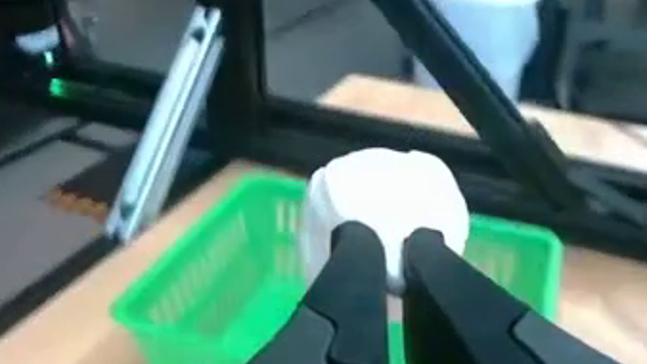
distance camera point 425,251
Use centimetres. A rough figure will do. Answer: 10
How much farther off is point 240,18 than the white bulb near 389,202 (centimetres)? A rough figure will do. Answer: 27
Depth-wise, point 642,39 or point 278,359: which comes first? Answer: point 278,359
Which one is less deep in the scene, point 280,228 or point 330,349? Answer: point 330,349
